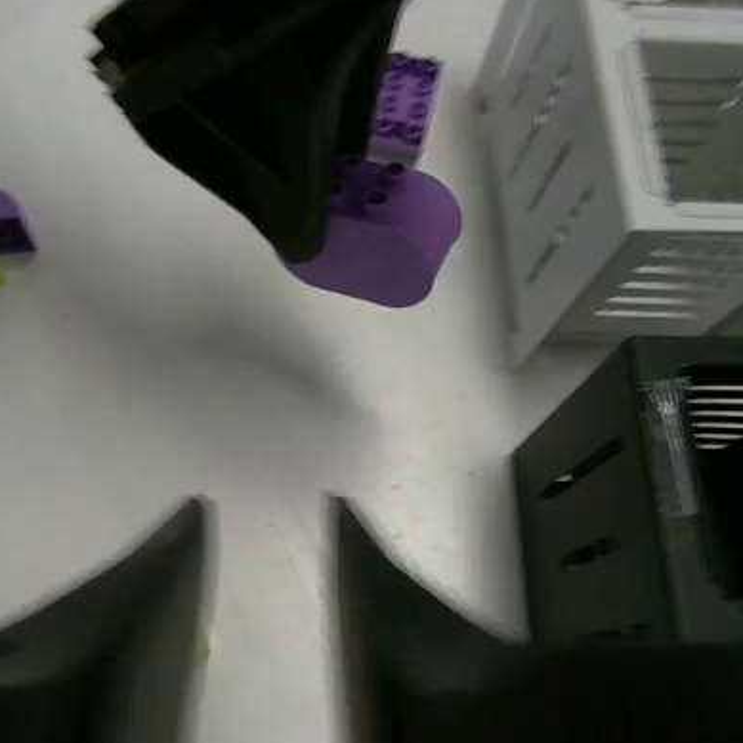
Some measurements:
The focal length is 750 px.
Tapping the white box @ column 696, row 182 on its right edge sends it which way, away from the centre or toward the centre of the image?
toward the centre
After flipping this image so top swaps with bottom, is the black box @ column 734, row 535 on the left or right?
right
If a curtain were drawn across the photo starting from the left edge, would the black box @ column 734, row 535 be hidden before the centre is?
no
